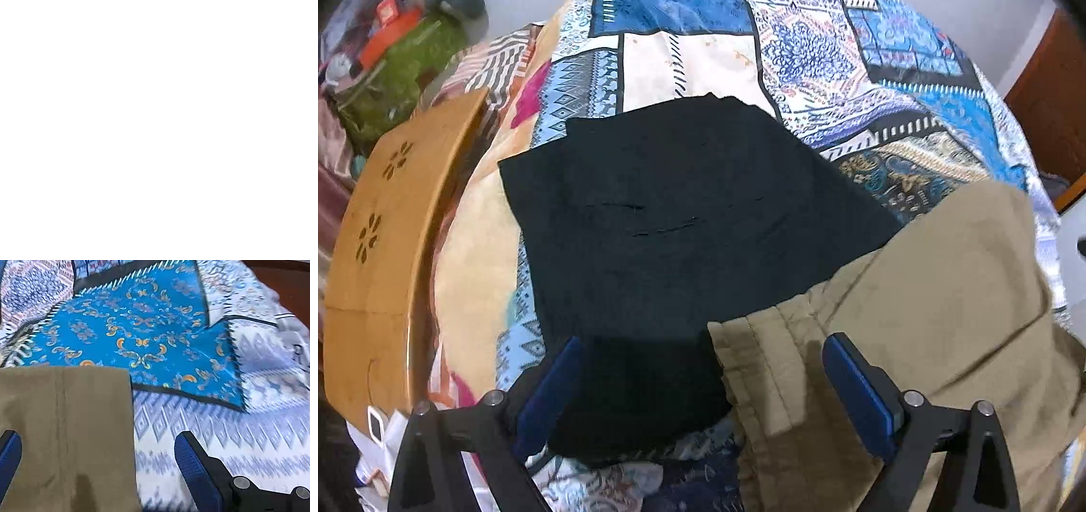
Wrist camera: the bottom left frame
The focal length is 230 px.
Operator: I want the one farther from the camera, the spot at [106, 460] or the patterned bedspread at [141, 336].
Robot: the patterned bedspread at [141, 336]
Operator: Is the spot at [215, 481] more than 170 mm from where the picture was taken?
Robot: nope
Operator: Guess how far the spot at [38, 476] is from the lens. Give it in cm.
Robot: 15.6 cm
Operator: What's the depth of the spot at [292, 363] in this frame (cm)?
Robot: 23.5 cm
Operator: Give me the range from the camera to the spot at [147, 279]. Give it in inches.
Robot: 13.3 in
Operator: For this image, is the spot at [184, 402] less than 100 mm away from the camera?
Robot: nope
